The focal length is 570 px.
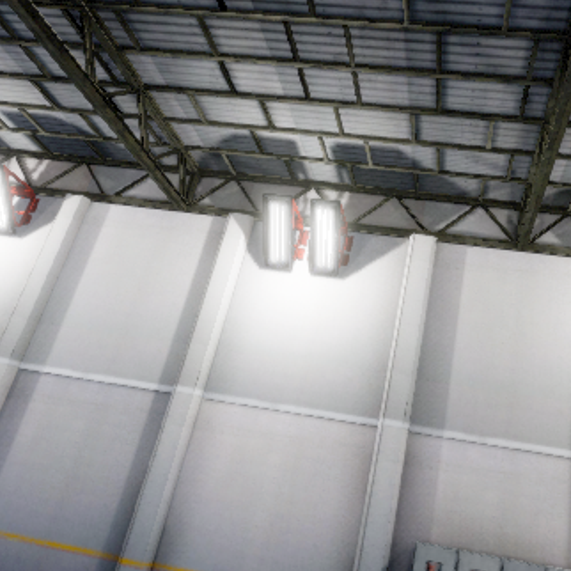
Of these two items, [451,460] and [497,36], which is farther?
[451,460]

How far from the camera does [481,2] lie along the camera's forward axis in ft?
24.2

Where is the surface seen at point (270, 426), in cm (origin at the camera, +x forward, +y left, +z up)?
(1115, 19, -268)

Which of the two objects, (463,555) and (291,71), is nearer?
(463,555)

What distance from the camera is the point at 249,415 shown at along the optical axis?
11329 millimetres

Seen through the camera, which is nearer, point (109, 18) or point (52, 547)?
point (109, 18)

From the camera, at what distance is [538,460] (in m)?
9.64

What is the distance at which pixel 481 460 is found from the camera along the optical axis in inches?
390

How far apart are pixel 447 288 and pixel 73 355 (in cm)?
784

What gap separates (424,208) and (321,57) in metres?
4.30

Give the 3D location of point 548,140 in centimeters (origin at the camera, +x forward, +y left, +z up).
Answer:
(786, -394, 217)

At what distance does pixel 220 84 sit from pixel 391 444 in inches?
287

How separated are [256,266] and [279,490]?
15.0 feet

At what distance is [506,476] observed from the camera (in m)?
9.69

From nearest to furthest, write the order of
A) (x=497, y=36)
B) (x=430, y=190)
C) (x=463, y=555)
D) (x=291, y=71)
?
(x=497, y=36) < (x=463, y=555) < (x=291, y=71) < (x=430, y=190)

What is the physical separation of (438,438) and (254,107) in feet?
23.5

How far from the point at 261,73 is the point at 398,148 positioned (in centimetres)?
295

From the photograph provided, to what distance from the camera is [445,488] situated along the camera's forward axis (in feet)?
32.5

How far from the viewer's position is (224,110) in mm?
11470

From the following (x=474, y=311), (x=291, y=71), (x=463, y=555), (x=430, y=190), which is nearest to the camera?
(x=463, y=555)

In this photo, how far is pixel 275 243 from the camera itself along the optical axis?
1211 centimetres

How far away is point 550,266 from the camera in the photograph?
10898 mm

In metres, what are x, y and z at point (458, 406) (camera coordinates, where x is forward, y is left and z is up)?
(10.35, -3.30, -2.29)
